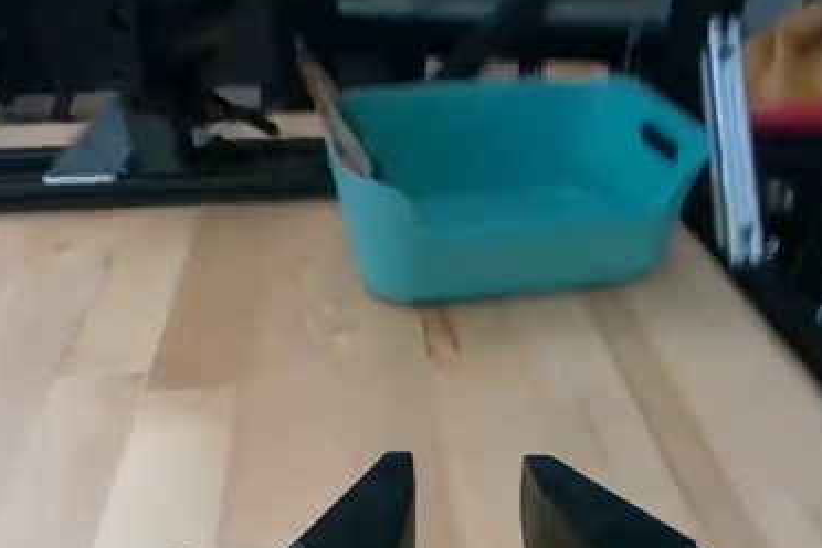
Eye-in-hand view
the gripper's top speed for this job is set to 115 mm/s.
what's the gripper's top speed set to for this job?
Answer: 115 mm/s
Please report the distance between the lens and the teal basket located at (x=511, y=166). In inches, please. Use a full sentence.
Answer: The camera is 19 in from the teal basket located at (x=511, y=166).
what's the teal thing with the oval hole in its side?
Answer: it's a basket with a handle hole.
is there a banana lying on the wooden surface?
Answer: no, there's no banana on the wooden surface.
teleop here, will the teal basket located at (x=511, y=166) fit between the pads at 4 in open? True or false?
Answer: false
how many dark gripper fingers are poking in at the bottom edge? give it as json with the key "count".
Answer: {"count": 2}
